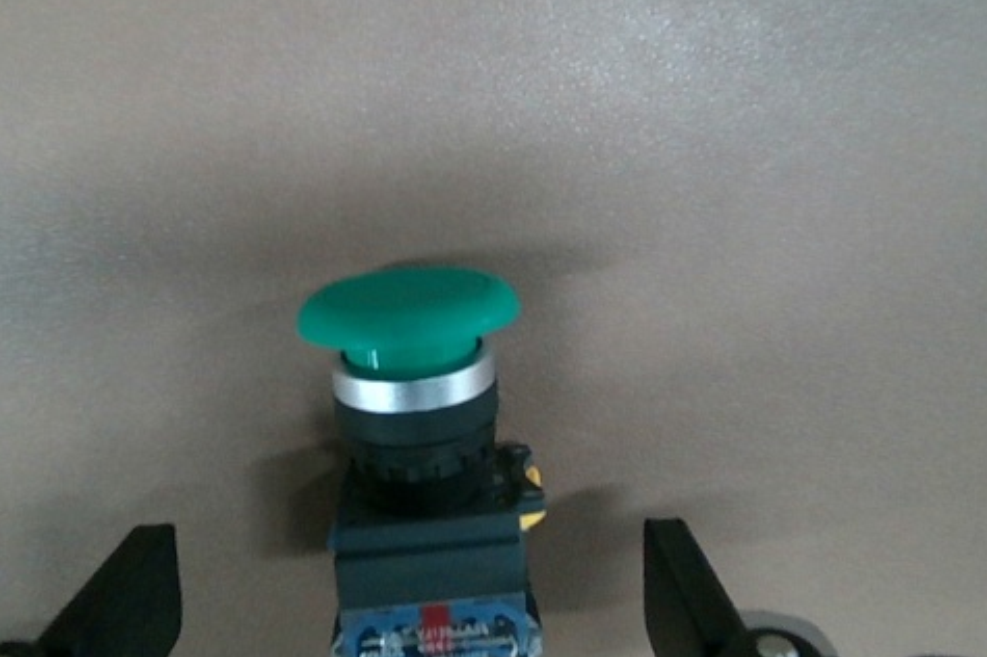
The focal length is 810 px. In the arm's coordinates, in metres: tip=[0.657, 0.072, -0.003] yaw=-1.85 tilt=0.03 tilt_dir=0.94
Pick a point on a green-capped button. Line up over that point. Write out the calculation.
Green-capped button: at (418, 470)
Where the gripper would land: (411, 537)
Offset right in the picture ≈ 0.002 m
Offset up in the picture ≈ 0.020 m
Picture right, in the arm's axes = (cos(yaw), sin(yaw)) = (cos(-1.85), sin(-1.85)) = (-0.276, -0.961)
Picture up, in the arm's axes = (-sin(yaw), cos(yaw)) = (0.961, -0.276)
Move = offset right · picture right + offset up · picture up = 0.002 · (-0.276, -0.961) + 0.020 · (0.961, -0.276) = (0.019, -0.007) m
New position = tip + move = (0.657, 0.072) + (0.019, -0.007) = (0.676, 0.065) m
Distance to move = √(0.019² + (-0.007)²) = 0.02025 m
Already lined up (within 0.02 m)? 0.02025 ≥ 0.02, so no
